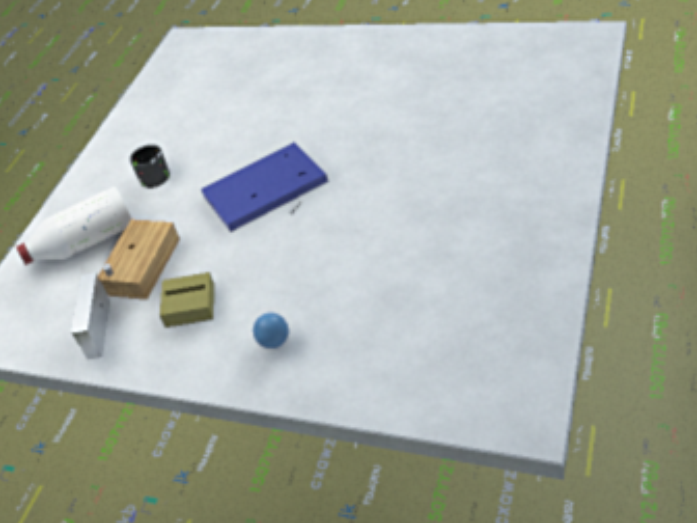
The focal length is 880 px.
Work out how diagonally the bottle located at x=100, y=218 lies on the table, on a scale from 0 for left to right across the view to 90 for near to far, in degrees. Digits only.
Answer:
29
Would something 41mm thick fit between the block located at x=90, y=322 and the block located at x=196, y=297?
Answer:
yes
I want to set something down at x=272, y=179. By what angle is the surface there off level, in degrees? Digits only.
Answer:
0
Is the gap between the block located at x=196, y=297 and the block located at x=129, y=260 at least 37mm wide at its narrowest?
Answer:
no
